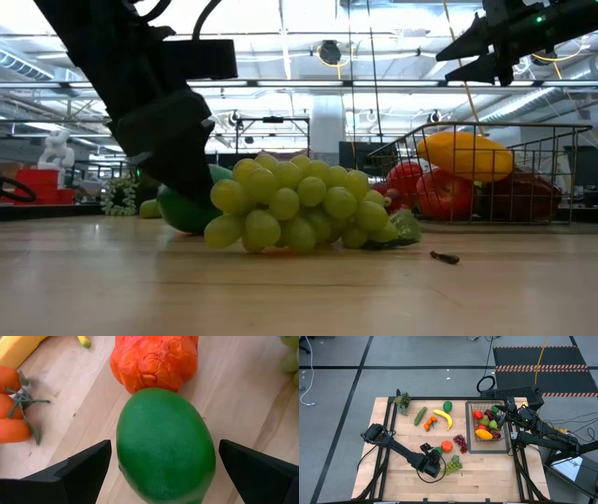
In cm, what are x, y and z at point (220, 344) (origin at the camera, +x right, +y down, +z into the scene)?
(7.1, -7.9, 15.2)

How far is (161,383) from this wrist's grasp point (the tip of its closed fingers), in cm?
4.9

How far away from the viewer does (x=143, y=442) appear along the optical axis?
0.092m

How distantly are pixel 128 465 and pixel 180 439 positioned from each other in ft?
0.120

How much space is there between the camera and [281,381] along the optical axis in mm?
127

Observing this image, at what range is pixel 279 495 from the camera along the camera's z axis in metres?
0.062

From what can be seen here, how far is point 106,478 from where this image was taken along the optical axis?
15.7cm

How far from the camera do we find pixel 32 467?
0.193 meters

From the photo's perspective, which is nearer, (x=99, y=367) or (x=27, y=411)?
(x=99, y=367)

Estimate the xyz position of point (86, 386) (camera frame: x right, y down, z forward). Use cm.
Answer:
(-8.4, -4.6, 19.7)

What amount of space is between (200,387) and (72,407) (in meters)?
0.160

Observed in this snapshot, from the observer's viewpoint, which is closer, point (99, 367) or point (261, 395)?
point (261, 395)

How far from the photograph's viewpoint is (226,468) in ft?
0.322

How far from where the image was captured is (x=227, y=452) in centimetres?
9.6

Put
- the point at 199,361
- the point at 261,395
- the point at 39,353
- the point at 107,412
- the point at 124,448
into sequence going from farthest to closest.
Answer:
the point at 39,353
the point at 107,412
the point at 199,361
the point at 261,395
the point at 124,448

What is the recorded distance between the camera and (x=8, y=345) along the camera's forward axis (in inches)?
9.03

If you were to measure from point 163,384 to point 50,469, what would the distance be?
0.089m

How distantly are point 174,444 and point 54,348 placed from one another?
0.859 feet

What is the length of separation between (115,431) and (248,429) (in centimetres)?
12.7

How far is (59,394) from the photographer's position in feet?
0.690

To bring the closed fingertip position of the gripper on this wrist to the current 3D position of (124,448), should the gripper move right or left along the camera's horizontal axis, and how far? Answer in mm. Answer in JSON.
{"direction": "left", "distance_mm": 27}

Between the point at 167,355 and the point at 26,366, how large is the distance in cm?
27.0

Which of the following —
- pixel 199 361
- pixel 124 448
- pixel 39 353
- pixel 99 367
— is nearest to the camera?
pixel 124 448

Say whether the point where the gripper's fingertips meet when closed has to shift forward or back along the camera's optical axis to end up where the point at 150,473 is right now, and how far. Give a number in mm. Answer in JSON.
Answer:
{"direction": "back", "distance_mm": 22}

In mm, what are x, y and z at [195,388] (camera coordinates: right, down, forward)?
(44, -33, 149)

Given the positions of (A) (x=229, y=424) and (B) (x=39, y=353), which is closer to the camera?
(A) (x=229, y=424)

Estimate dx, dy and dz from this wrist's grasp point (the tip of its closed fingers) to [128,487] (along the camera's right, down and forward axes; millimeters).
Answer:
(-32, 45, 38)
